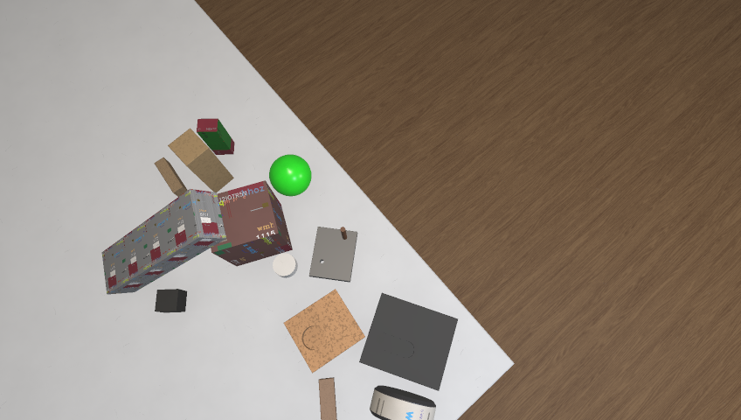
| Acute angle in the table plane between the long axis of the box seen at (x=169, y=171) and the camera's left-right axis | 53 degrees |
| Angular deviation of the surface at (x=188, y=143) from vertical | 90 degrees |
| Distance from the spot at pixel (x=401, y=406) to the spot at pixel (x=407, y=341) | 101 mm |
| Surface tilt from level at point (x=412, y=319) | 0 degrees |
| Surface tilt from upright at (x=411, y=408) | 82 degrees |
